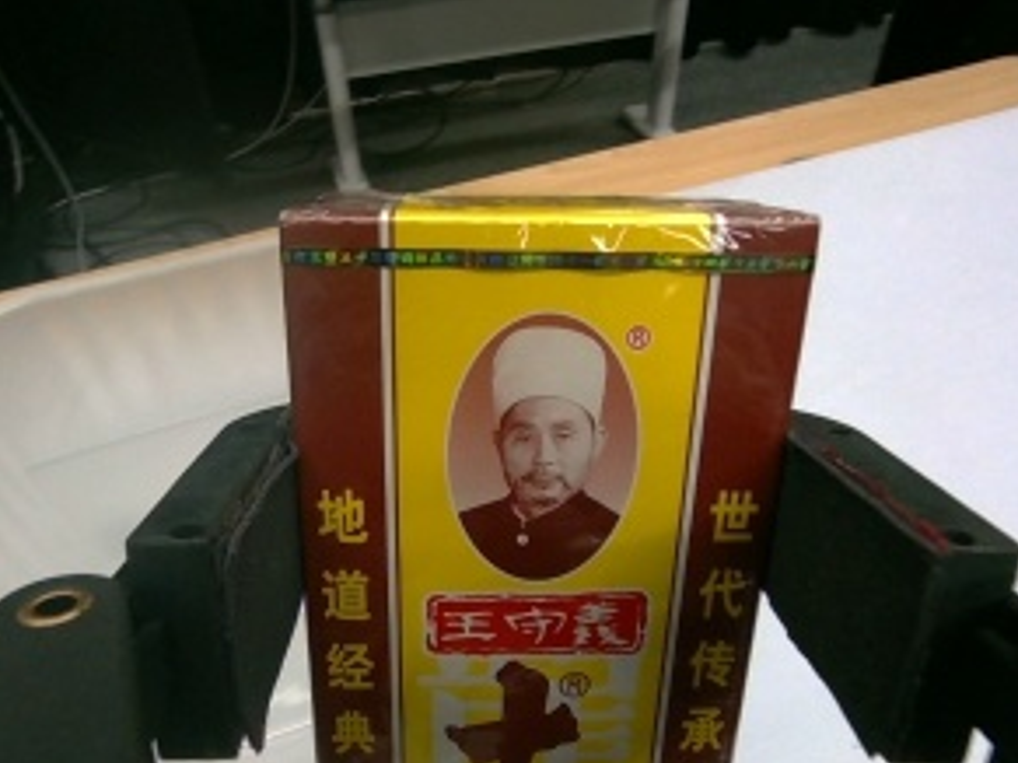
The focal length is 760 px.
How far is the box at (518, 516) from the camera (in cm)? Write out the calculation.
Physical size: about 5.3 cm
Opposite edges: (302, 516), (771, 516)
Size in pixels = 771 - 302 = 469 px
Depth = focal length * physical size / size in pixels = 760 * 5.3 / 469 = 8.6 cm
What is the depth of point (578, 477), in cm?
8.5
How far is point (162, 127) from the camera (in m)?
1.418
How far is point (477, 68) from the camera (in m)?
1.829
